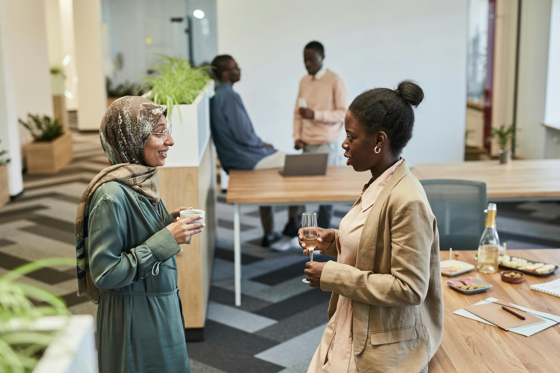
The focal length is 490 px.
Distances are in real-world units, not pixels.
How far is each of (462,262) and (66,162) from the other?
7639mm

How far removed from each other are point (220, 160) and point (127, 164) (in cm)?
262

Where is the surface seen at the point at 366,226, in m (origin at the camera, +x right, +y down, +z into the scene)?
(0.23, 0.11, 1.31)

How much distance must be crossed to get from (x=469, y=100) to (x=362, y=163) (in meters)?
7.81

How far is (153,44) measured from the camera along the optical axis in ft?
38.9

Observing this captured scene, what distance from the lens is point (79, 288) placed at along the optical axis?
160 cm

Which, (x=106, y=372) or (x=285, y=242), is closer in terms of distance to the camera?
(x=106, y=372)

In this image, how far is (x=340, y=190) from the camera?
330 centimetres

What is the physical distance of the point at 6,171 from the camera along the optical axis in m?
5.92

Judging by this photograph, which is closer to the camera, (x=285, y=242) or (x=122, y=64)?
(x=285, y=242)

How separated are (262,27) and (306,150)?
8.29ft

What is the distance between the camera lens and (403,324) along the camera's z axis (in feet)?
4.27

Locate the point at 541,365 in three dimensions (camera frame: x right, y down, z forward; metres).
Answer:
(0.73, 0.50, 1.36)

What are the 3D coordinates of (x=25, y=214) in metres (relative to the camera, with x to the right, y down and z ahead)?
(-2.90, 0.31, 5.56)

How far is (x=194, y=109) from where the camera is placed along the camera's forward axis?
276 cm

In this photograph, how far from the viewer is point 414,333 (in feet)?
4.31

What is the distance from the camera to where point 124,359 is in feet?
5.04

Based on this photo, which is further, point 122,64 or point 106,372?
point 122,64

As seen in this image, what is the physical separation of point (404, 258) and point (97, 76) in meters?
11.2

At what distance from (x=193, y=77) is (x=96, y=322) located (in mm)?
1774

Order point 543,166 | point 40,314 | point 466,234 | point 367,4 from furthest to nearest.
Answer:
1. point 367,4
2. point 543,166
3. point 466,234
4. point 40,314

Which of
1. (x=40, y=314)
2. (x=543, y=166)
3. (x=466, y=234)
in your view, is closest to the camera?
(x=40, y=314)

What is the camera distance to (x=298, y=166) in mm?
3775
